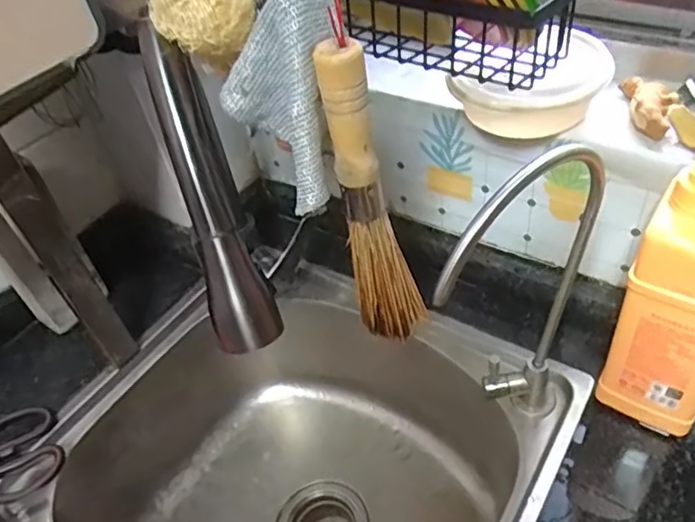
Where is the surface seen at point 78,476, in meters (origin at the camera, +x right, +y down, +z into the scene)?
(-0.283, 0.228, 0.643)

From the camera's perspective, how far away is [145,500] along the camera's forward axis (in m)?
0.713

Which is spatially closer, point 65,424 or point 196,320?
point 65,424

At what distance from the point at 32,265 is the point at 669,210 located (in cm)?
59.4

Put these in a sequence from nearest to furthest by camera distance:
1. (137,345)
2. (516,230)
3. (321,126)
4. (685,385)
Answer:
(321,126) → (685,385) → (516,230) → (137,345)

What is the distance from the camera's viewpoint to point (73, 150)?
0.708m

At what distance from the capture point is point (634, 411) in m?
0.514

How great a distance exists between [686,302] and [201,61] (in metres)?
0.385

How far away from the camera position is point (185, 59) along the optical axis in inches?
15.80

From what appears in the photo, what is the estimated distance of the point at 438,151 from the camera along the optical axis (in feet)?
1.941

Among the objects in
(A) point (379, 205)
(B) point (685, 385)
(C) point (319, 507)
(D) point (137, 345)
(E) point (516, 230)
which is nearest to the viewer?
(A) point (379, 205)

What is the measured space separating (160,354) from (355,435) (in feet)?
0.898

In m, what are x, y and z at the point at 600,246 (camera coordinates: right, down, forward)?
(0.246, -0.014, 0.558)

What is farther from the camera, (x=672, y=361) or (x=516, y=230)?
(x=516, y=230)

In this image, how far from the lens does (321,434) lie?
790 millimetres

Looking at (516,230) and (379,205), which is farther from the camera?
(516,230)

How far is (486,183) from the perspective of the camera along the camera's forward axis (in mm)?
590

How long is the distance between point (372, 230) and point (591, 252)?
0.261m

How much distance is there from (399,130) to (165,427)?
0.440 metres

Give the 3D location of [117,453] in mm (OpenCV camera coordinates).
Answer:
(-255, 215, 675)

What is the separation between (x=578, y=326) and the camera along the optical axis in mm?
608

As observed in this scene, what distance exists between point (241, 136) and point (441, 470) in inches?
19.01

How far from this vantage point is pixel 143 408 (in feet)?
2.234
